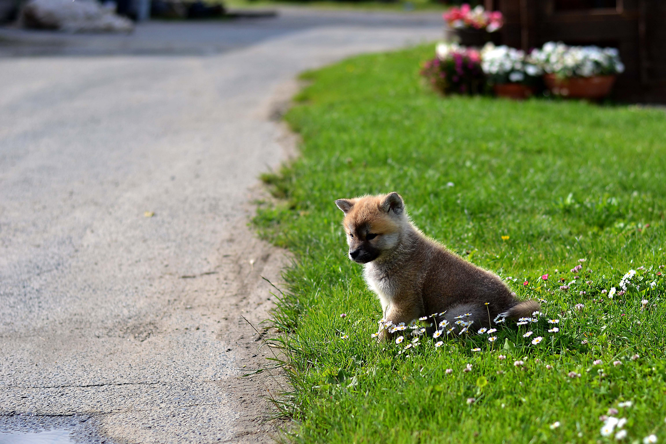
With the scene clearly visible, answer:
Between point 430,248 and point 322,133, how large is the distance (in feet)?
17.9

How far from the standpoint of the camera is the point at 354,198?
4.91 m

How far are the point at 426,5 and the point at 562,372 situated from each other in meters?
41.3

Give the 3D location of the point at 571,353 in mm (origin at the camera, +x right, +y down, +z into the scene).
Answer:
(1473, 813, 3842)

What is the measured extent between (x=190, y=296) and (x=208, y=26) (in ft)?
82.2

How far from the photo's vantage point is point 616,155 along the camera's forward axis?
27.3ft

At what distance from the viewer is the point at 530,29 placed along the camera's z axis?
42.7ft

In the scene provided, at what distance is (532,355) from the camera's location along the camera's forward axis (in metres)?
3.87

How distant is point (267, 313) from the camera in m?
5.12

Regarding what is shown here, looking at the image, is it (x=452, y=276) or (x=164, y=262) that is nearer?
(x=452, y=276)

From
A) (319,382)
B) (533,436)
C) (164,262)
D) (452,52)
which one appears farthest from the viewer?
(452,52)

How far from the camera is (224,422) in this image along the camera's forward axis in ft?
12.6

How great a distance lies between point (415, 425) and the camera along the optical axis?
337 centimetres

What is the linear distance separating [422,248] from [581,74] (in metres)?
9.04

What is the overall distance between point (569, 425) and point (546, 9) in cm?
1161

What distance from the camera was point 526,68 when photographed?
1203 cm

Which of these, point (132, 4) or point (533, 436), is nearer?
point (533, 436)

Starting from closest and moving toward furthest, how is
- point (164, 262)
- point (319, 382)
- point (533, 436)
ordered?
point (533, 436), point (319, 382), point (164, 262)

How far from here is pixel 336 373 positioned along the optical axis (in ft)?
13.1

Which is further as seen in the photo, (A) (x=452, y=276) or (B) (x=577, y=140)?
(B) (x=577, y=140)

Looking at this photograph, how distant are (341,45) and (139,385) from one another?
19.6 metres

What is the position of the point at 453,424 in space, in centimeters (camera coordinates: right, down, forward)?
(65, 109, 335)

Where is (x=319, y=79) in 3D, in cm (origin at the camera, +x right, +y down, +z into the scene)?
(-34, -350, 1528)
